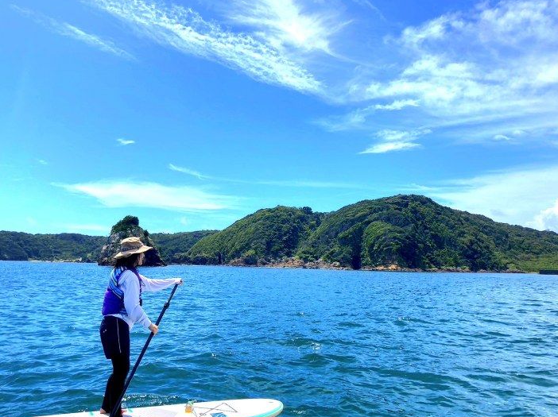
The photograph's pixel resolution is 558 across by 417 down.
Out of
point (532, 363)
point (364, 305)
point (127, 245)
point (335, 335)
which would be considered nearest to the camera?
point (127, 245)

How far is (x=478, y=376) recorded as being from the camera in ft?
41.8

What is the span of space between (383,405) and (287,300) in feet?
89.2

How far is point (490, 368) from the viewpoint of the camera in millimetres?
13707

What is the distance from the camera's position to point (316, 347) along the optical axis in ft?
53.6

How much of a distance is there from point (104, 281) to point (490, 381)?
67.7m

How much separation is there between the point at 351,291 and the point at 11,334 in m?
42.6

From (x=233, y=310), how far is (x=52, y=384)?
57.0ft

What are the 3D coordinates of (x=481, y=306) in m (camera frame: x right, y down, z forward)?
(18.65, 9.10, 36.03)

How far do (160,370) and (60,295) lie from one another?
1232 inches

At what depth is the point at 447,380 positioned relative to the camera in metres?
12.2

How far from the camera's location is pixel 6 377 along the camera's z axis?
442 inches

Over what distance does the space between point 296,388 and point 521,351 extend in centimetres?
1128

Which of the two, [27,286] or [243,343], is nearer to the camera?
[243,343]

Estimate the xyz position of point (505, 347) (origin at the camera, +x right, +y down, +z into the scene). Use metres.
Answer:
(10.05, 6.23, 17.35)

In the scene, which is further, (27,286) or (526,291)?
(526,291)

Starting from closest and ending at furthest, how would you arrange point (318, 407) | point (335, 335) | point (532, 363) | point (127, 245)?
point (127, 245) < point (318, 407) < point (532, 363) < point (335, 335)

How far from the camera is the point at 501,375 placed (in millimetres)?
13006

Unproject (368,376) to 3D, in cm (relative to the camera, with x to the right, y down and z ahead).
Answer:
(289, 546, 1247)

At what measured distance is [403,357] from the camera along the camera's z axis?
1501cm

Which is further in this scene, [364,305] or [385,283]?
[385,283]

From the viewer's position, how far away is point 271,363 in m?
13.8

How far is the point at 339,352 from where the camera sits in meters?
15.6
